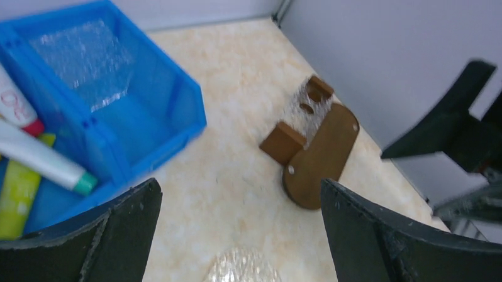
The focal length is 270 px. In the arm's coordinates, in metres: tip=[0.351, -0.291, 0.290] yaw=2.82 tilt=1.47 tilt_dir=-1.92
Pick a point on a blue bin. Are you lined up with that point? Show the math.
Blue bin: pixel (116, 151)
Going straight down, the gripper lands at: (172, 272)
Error right in the picture ≈ -0.095 m
Error up in the picture ≈ 0.107 m
Picture right, in the arm's axes = (cos(yaw), sin(yaw)) = (cos(2.82), sin(2.82)) = (-0.949, 0.316)
Picture up, in the arm's axes = (-sin(yaw), cos(yaw)) = (-0.316, -0.949)
Move = error right × picture right + error up × picture up = -0.095 × (-0.949, 0.316) + 0.107 × (-0.316, -0.949) = (0.056, -0.132) m
Goal = tip + move = (0.351, -0.291) + (0.056, -0.132) = (0.407, -0.423) m
Distance to move = √(0.056² + (-0.132)²) = 0.143 m
Lined up (within 0.02 m)? 0.143 ≥ 0.02, so no
